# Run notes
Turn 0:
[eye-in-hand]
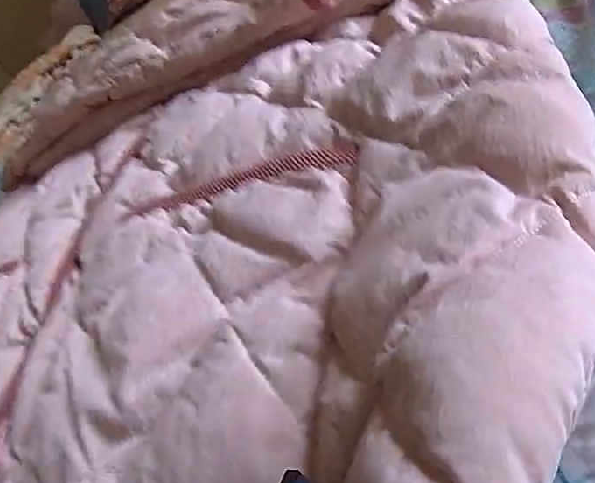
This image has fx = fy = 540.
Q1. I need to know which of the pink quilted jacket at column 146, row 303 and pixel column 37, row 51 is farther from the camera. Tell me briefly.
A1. Pixel column 37, row 51 is the farther one.

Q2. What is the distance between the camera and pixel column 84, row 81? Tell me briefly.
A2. It's 0.456 metres away.

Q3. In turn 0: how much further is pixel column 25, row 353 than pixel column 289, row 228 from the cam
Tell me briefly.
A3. I'd say 0.073 metres.

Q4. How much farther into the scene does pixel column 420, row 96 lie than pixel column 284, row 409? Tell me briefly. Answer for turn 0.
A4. Pixel column 420, row 96 is 0.059 metres farther back.

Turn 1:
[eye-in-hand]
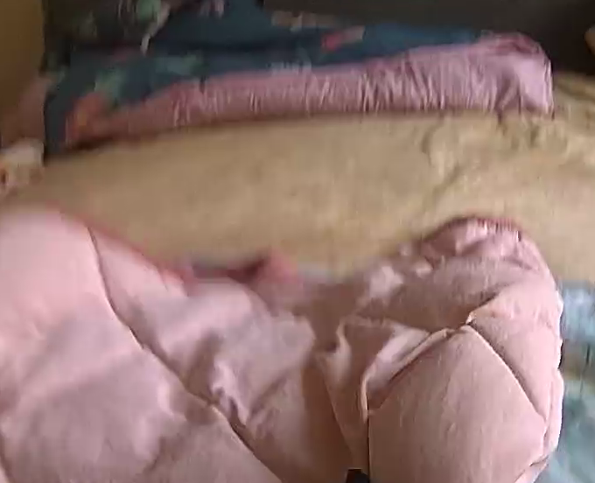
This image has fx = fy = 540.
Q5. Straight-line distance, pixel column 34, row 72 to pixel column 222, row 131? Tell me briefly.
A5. That's roughly 1.717 metres.

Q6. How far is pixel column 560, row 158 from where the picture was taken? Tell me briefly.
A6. Pixel column 560, row 158 sits about 0.722 metres away.

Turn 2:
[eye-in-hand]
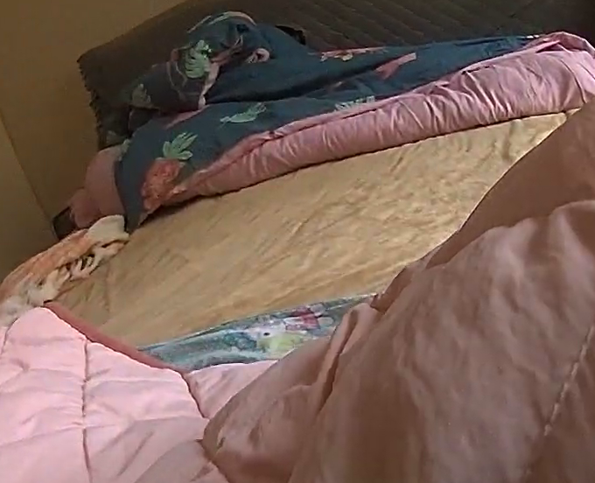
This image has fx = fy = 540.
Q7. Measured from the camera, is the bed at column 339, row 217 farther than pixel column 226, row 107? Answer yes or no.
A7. no

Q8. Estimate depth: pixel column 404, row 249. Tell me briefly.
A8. It's about 0.636 metres away.

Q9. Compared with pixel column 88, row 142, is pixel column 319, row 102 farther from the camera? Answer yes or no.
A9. no

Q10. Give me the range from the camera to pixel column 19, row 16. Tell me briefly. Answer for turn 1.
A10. About 2.151 metres from the camera.

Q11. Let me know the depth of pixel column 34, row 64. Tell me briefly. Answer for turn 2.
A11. It's 2.370 metres away.

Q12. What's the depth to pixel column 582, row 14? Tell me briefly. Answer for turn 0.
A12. It's about 0.254 metres away.

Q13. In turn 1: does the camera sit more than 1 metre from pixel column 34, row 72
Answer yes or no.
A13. yes

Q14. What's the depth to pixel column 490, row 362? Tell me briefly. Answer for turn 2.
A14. Close to 0.058 metres.

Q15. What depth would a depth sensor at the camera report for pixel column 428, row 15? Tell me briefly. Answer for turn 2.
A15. It's roughly 1.673 metres from the lens.

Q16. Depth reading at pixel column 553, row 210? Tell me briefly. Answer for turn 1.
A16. Roughly 0.558 metres.

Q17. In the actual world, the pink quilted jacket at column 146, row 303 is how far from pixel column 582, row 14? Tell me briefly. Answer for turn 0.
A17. Estimated: 0.267 metres.

